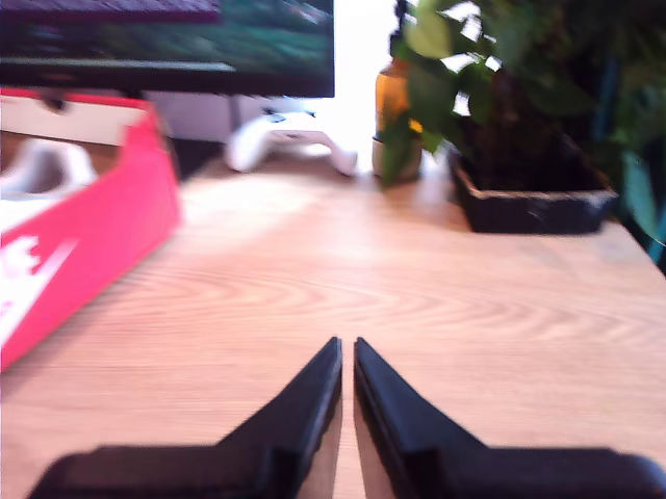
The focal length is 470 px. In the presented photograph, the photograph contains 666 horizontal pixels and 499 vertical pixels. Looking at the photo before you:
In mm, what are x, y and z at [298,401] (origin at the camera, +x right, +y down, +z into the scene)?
(-8, 30, 93)

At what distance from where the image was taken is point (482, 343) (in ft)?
1.023

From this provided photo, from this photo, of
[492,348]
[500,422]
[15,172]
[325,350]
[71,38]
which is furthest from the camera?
[71,38]

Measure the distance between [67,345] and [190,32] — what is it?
0.902 feet

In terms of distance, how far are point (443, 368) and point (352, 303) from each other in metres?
0.084

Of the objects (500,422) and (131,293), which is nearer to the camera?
(500,422)

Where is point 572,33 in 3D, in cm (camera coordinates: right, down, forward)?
(18.3, -17.0, 37.3)

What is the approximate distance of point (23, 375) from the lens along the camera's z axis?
0.294 meters

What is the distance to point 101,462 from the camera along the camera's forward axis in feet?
0.181

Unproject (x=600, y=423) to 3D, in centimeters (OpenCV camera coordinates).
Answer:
(14.3, 9.5, 26.0)

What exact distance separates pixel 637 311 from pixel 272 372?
0.848 ft

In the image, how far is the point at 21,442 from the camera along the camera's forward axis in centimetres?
25.5

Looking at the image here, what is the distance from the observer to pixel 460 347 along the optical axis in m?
0.309

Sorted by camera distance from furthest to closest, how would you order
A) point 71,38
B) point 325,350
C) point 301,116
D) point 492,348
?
point 301,116
point 71,38
point 492,348
point 325,350

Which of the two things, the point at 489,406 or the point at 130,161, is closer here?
the point at 489,406

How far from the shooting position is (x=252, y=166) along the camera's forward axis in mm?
555

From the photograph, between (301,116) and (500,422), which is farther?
(301,116)

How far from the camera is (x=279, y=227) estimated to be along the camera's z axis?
44.2cm

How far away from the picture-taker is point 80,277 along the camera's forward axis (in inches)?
13.00

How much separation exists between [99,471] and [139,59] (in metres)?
0.455

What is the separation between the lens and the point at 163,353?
0.308m

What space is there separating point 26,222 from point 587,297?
379 millimetres

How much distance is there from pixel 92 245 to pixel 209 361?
122 millimetres
